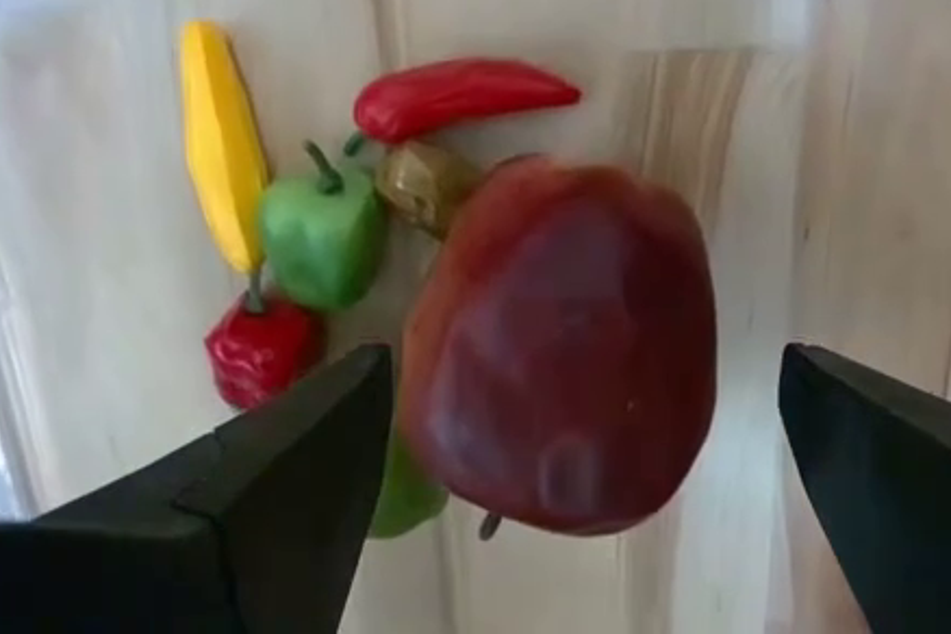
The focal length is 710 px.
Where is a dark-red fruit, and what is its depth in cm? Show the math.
Location: (563, 341)
Opposite edges: (556, 163), (556, 533)
Span in the image = 533 − 163 = 370 px
Actual span ≈ 7.1 cm
Distance from the camera = focal length × actual span / span in the image = 710 × 7.1 / 370 = 13.6 cm
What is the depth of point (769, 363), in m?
0.184
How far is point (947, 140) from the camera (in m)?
0.161
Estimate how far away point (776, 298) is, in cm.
17.8
